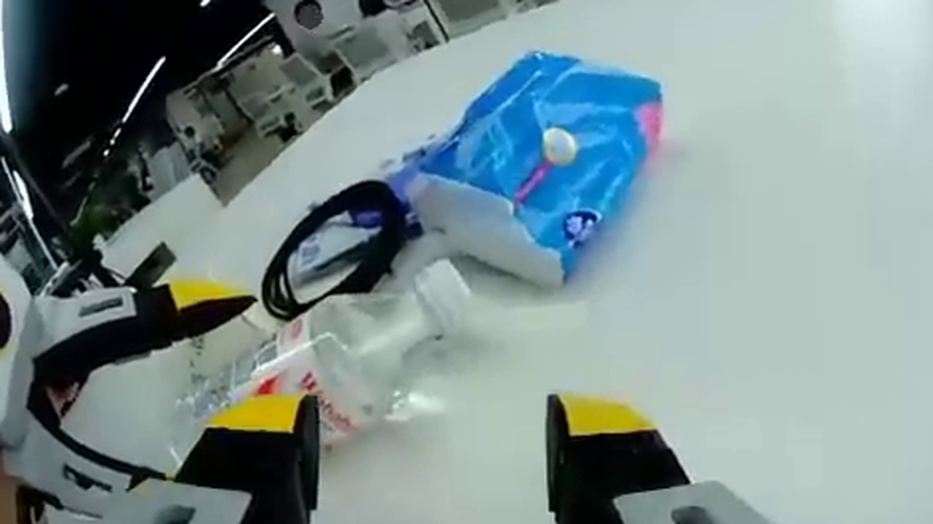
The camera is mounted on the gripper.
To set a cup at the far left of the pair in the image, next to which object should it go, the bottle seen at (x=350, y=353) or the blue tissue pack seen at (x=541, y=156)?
the bottle

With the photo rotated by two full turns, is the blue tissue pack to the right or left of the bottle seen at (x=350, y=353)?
right

